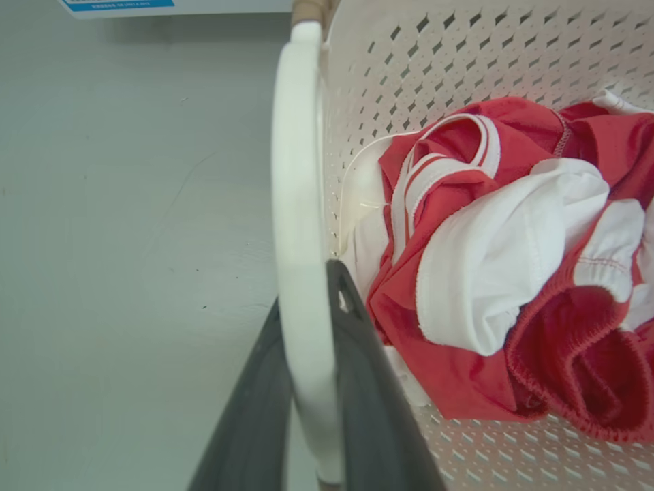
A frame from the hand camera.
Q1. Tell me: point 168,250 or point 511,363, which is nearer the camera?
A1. Point 511,363

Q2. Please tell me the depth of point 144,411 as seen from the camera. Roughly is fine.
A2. 210mm

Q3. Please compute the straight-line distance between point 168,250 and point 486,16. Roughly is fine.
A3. 223mm

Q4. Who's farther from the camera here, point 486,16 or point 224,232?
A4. Point 224,232

